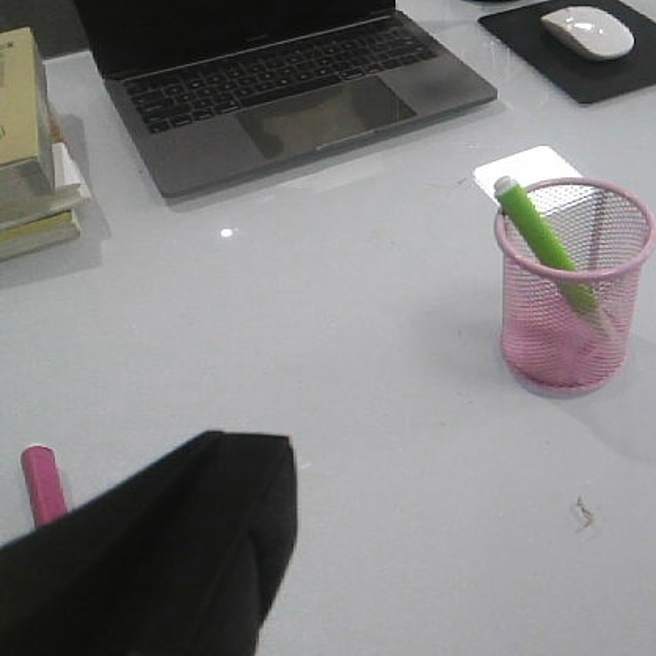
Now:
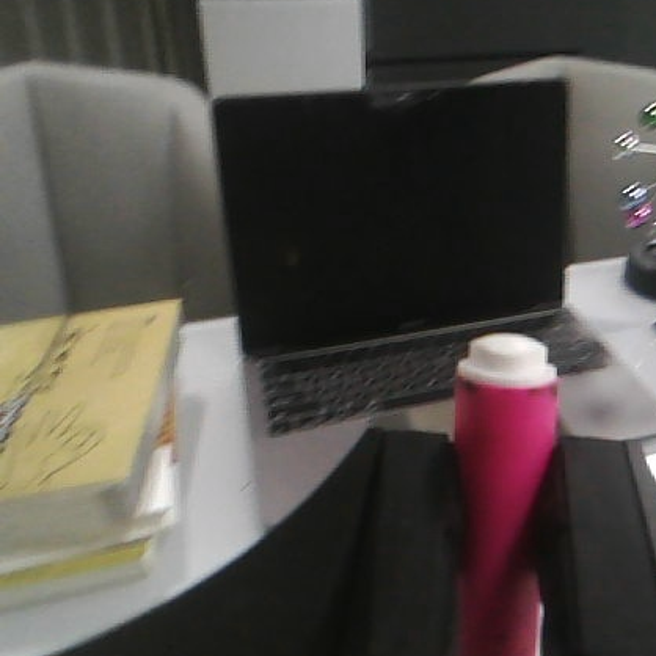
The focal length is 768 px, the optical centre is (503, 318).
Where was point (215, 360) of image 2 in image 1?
[79, 86]
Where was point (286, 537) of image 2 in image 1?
on the gripper
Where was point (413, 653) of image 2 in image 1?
on the gripper
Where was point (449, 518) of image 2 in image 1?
on the gripper
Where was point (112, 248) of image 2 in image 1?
out of view
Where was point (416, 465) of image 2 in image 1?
on the gripper
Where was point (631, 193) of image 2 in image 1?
out of view
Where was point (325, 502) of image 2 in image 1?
on the gripper
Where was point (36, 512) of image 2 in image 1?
out of view
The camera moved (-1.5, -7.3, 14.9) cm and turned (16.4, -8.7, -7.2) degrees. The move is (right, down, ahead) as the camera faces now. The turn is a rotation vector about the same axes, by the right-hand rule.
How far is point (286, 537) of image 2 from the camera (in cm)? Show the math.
Same point in image 1: it moves with the camera, so can't triangulate
Estimated depth ~ 8.5 cm
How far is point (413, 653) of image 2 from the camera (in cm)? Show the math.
Same point in image 1: it moves with the camera, so can't triangulate
Estimated depth ~ 7.3 cm
